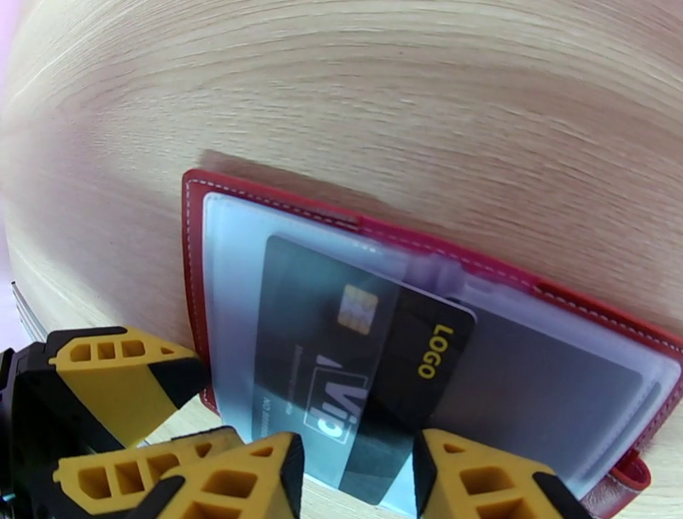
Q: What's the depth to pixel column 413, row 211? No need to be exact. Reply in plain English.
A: The z-distance from the camera to pixel column 413, row 211 is 8 cm.
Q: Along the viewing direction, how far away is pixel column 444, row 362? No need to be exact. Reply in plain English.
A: The camera is separated from pixel column 444, row 362 by 8 cm.
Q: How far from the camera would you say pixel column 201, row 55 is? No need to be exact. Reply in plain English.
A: The estimated depth of pixel column 201, row 55 from the camera is 9 cm.
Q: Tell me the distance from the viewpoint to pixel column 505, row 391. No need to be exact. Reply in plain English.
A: The distance from the camera to pixel column 505, row 391 is 8 cm.
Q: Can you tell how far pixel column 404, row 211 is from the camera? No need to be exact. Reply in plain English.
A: Pixel column 404, row 211 has a depth from the camera of 8 cm.
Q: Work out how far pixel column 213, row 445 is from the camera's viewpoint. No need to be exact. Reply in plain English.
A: Pixel column 213, row 445 appears at a camera distance of 9 cm.
